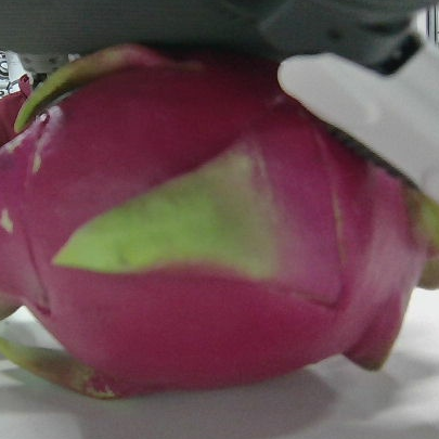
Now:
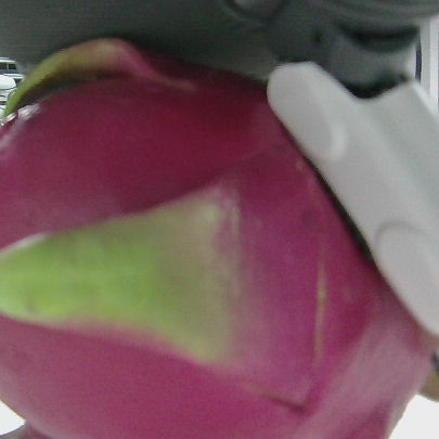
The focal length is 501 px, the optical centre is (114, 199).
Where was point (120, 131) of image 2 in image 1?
moved
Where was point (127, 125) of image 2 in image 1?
moved
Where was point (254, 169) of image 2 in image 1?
moved
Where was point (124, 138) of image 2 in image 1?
moved
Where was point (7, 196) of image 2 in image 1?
moved
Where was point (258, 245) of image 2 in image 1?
moved
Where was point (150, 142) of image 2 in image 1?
moved
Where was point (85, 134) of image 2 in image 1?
moved
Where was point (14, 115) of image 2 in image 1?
on the gripper
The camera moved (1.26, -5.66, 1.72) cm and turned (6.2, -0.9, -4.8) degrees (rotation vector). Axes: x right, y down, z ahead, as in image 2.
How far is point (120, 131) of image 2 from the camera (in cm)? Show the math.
Match in image 1: it moved, so can't triangulate
Depth: about 8.2 cm
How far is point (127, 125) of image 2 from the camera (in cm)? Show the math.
Match in image 1: it moved, so can't triangulate
Depth: about 8.2 cm
